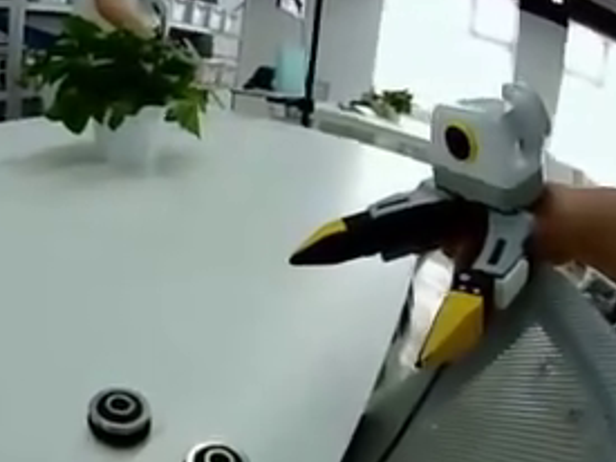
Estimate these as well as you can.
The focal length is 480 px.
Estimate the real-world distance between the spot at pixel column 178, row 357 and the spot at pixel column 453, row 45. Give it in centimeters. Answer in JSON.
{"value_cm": 555}
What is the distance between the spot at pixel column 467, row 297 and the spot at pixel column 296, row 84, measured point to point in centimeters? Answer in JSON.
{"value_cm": 212}
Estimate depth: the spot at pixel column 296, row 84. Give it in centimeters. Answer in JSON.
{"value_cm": 224}
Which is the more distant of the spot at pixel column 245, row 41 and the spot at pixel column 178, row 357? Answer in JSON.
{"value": "spot at pixel column 245, row 41"}
